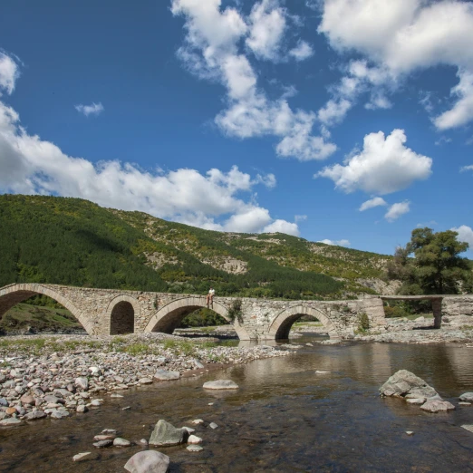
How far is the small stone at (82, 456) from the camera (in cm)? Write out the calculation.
Edges: (71, 459), (96, 453)
Physical size ≈ 32.8 cm
Apparent size = √((96 − 71)² + (459 − 453)²) = 26 px
Focal length ≈ 370 px
Distance from the camera = focal length × physical size ÷ apparent size = 370 × 32.8 ÷ 26 = 466.8 cm
